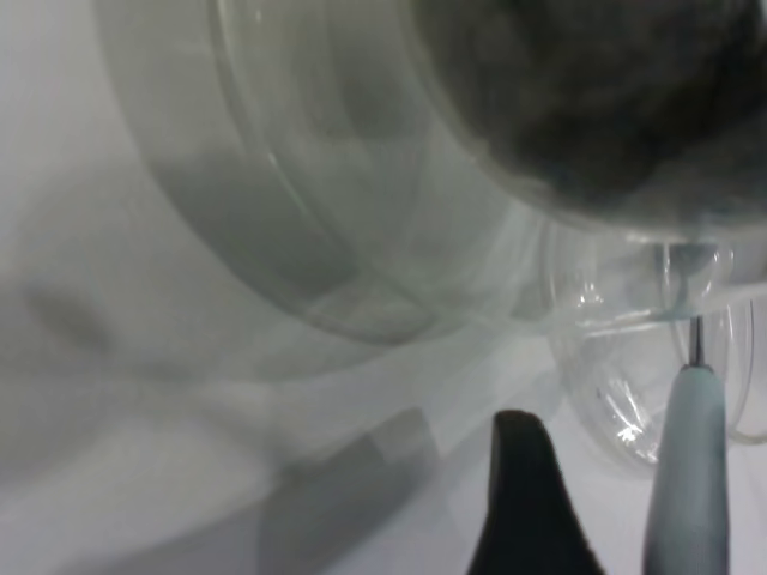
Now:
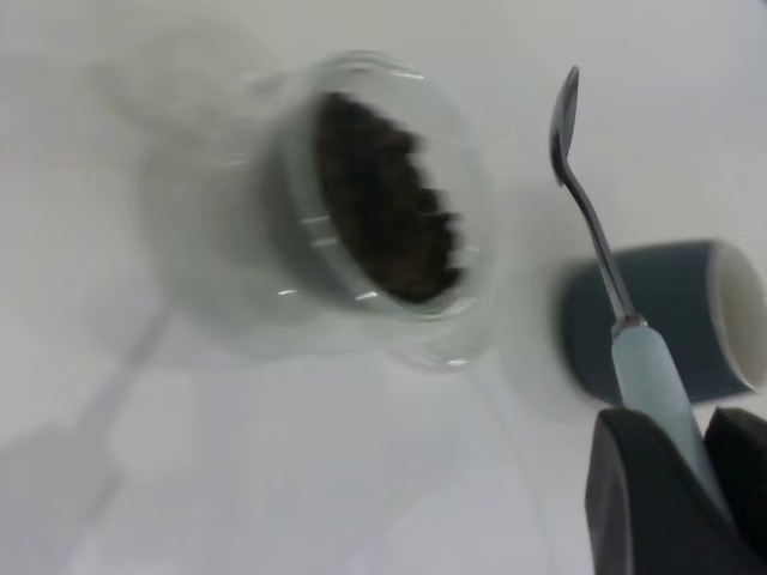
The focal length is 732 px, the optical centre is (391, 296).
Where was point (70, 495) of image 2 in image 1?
out of view
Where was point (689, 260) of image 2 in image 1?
out of view
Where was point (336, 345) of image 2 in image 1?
[492, 276]
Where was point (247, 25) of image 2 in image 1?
out of view
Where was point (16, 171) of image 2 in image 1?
out of view
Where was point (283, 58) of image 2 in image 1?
out of view
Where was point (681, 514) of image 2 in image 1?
on the gripper
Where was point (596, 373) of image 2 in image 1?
out of view
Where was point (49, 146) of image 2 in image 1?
out of view
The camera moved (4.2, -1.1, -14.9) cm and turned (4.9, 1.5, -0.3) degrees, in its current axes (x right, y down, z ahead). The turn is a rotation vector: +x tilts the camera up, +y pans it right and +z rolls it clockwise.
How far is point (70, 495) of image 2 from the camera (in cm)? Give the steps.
Match in image 1: out of view, so can't triangulate
Estimated depth ≈ 23.1 cm
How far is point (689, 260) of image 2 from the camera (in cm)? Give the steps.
Match in image 1: out of view, so can't triangulate
Estimated depth ≈ 38.7 cm
